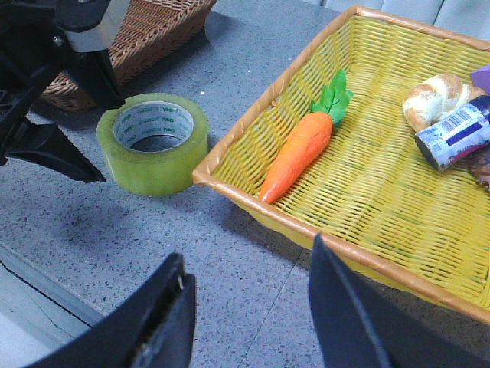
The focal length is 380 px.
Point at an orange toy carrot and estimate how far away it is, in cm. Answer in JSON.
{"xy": [308, 138], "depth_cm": 38.9}
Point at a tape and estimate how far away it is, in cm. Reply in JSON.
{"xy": [158, 172], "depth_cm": 36.2}
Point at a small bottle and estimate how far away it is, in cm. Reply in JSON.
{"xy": [462, 133], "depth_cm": 38.1}
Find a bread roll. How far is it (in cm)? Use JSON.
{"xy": [434, 99], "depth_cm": 43.1}
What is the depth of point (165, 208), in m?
0.377
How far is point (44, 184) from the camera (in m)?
0.390
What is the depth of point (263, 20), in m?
0.654
